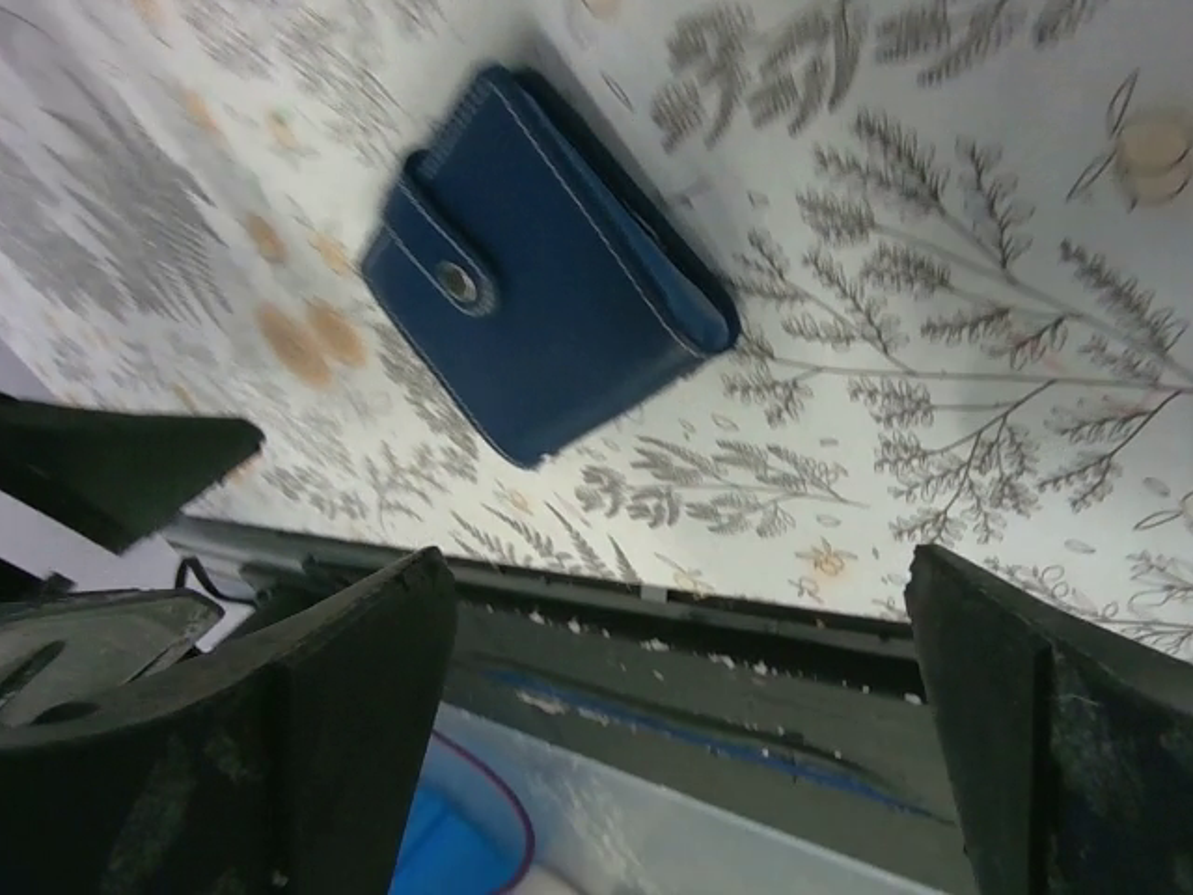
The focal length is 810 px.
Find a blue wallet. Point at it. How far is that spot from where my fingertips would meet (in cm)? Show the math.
Where the fingertips would meet: at (681, 556), depth ≈ 14.9 cm
Blue wallet: at (554, 302), depth ≈ 18.5 cm
Ahead = object depth − fingertip depth = 18.5 − 14.9 = 3.6 cm
Right of the fingertips ≈ -2.9 cm
Down from the fingertips ≈ -5.4 cm
Distance = √(ahead² + right² + down²) = √(3.6² + (-2.9)² + (-5.4)²) = 7.1 cm
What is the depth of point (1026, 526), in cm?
17.5
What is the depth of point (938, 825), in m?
0.27
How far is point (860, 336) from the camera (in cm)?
16.7
